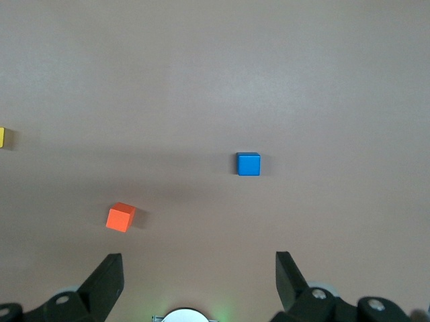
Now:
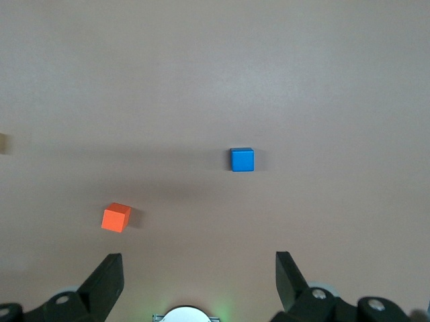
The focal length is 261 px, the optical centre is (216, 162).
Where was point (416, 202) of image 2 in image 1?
[417, 212]
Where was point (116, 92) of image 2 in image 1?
[126, 93]
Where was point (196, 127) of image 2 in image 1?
[204, 130]
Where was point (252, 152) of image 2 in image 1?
[258, 157]
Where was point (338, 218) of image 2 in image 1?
[341, 225]
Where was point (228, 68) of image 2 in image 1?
[237, 73]
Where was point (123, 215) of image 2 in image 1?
[128, 215]
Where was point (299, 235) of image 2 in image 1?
[301, 240]
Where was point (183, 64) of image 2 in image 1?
[194, 67]
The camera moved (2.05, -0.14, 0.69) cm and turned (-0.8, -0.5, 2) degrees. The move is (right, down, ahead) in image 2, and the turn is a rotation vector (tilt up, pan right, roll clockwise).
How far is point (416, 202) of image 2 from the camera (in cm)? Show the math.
In image 1: (417, 212)
Lens distortion: small
Corrected for the turn = (417, 212) rotated by (0.8, 0.5, -2) degrees = (422, 201)
Shift in x = 422 - 416 = 6 px, too small to triangulate
Estimated depth ≈ 66.5 cm
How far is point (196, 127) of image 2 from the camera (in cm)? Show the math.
In image 1: (204, 130)
Lens distortion: small
Corrected for the turn = (204, 130) rotated by (0.8, 0.5, -2) degrees = (205, 127)
Shift in x = 205 - 196 = 9 px, too small to triangulate
Estimated depth ≈ 62.8 cm
